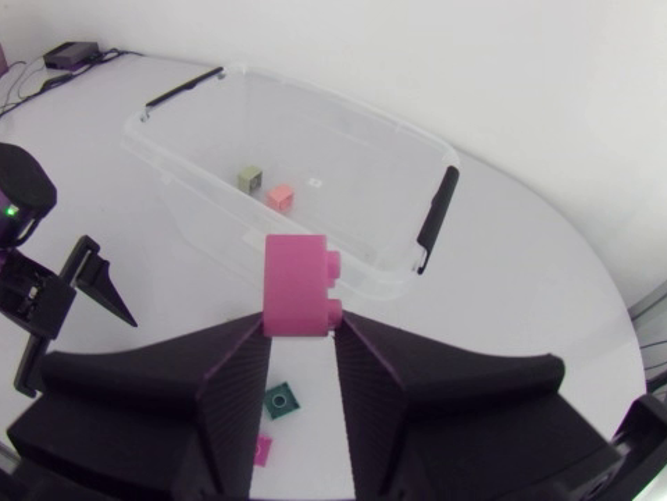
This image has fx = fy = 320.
The spot at pixel (314, 430) and the held brick at (299, 284) sit about 25 cm from each other.
The spot at pixel (209, 312) sits 33 cm from the camera.
Along the camera's viewing axis, the held brick at (299, 284) is 10 cm out.
The picture puts the spot at pixel (116, 131) at a depth of 47 cm.
As for the spot at pixel (154, 338) and the spot at pixel (298, 152), the farther away is the spot at pixel (298, 152).
Going straight from the spot at pixel (282, 144) to the spot at pixel (298, 152) covers 2 cm.
A string stretched from the spot at pixel (209, 312) to the spot at pixel (116, 131) would measure 42 cm.
The camera sees the spot at pixel (314, 430) at a depth of 28 cm.
